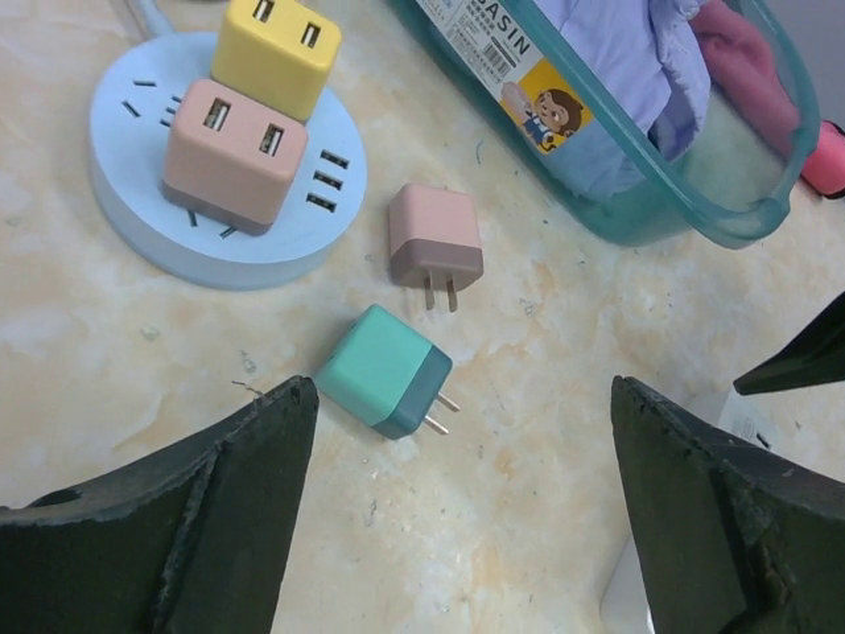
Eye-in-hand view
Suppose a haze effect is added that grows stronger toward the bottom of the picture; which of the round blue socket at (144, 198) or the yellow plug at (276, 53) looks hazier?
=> the round blue socket
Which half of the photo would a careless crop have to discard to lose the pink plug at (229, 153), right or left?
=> left
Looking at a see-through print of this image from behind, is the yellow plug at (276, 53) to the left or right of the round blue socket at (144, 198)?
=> left
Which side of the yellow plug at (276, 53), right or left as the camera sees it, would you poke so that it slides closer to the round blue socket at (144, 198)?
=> right
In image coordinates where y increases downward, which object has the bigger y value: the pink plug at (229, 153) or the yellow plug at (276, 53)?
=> the pink plug
